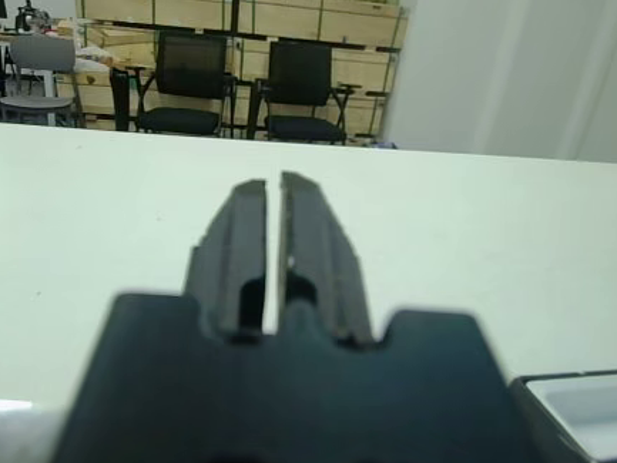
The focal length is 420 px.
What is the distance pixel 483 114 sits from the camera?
3062 mm

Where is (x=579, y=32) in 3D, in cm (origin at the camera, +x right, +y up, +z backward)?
(176.3, 130.5, -286.3)

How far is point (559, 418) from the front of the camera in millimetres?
195

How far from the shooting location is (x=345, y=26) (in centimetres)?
285.4

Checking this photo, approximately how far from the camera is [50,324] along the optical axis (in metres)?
0.241

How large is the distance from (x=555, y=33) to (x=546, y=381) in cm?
333.0

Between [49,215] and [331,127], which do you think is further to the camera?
[331,127]

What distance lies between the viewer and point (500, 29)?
285.2cm

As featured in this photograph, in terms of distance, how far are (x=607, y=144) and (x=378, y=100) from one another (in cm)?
155.3

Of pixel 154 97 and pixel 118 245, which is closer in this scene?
pixel 118 245

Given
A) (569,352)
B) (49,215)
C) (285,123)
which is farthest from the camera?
(285,123)

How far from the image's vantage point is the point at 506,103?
9.950 feet

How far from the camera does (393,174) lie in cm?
58.9

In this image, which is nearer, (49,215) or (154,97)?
(49,215)

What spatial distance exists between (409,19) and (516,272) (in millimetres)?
2883

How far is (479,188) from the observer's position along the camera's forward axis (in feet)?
1.883

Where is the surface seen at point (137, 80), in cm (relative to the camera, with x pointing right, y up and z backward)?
(-109.0, 96.7, -258.4)

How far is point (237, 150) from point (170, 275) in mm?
348

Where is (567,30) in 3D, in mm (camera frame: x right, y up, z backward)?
(1685, 1312, -2855)

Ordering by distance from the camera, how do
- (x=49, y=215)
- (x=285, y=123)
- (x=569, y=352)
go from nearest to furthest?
(x=569, y=352) → (x=49, y=215) → (x=285, y=123)

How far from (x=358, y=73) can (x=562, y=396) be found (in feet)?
9.828

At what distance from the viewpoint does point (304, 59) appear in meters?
2.692

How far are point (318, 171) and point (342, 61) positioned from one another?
8.513ft
